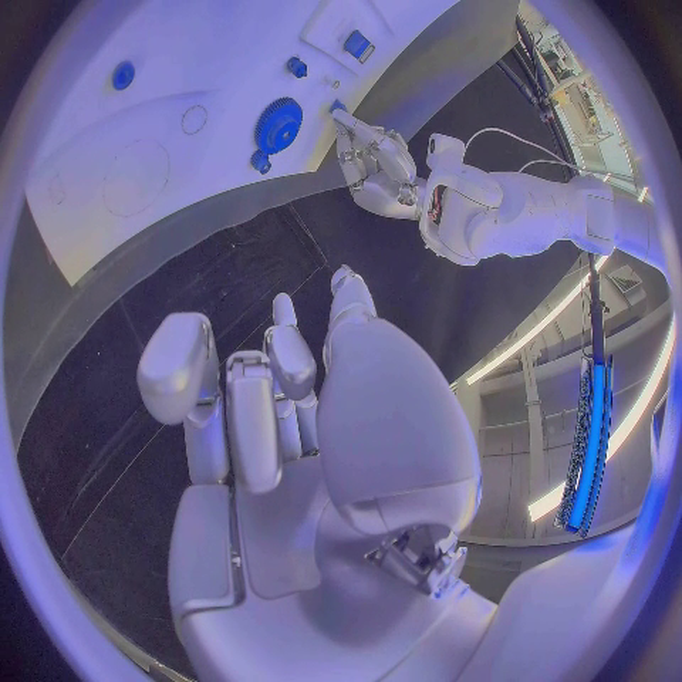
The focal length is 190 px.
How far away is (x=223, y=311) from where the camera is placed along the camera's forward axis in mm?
644

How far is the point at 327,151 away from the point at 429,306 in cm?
77.2

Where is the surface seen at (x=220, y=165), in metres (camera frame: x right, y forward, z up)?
(-0.124, 0.153, 0.151)

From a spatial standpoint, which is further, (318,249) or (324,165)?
(318,249)

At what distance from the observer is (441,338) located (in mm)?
935

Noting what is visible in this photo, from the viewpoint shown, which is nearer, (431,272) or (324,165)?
(324,165)

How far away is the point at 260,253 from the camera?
2.402 ft

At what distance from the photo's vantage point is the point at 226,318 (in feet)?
2.13

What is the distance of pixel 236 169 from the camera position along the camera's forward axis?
17.6 cm

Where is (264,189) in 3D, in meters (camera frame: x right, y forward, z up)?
(-0.109, 0.251, 0.187)

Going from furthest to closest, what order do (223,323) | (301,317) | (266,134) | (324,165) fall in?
1. (301,317)
2. (223,323)
3. (324,165)
4. (266,134)

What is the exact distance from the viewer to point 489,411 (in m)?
2.28

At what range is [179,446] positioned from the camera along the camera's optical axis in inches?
18.51

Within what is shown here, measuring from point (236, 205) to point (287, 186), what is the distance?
10.5 centimetres

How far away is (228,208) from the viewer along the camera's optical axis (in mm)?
219

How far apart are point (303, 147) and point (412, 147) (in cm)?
52.3

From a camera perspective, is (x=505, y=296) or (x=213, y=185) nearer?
(x=213, y=185)

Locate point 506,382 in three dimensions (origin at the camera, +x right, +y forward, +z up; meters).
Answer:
(2.444, 2.067, -0.491)

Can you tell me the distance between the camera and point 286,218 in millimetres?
803

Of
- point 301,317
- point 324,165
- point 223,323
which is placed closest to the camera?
point 324,165

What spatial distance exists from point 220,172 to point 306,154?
14.8 cm

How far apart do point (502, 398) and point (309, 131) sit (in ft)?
10.73

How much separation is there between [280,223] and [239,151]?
696mm
